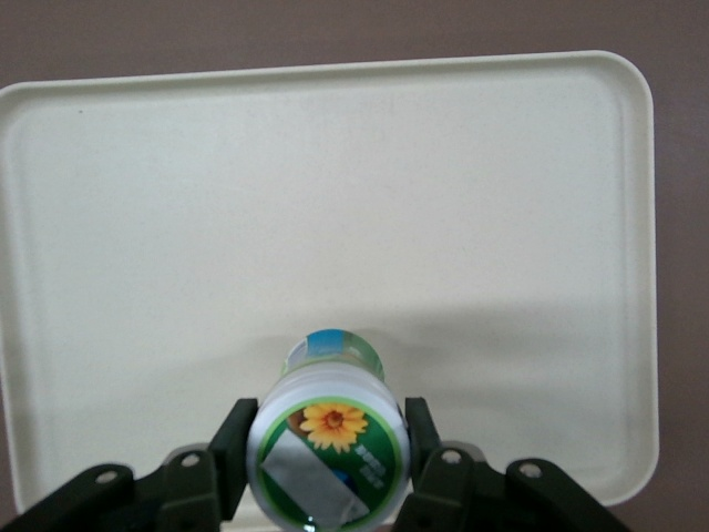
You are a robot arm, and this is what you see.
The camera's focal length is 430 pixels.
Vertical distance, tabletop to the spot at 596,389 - 0.0 cm
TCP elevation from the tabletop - 10.9 cm
